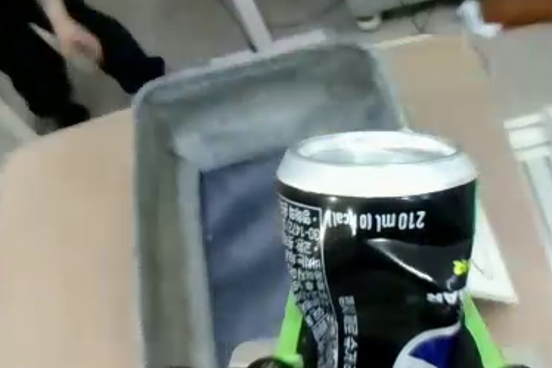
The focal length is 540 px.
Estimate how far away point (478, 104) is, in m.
0.510
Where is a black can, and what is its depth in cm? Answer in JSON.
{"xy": [378, 204], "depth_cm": 11.0}
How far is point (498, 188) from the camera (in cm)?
46.4
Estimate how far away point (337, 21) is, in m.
1.699
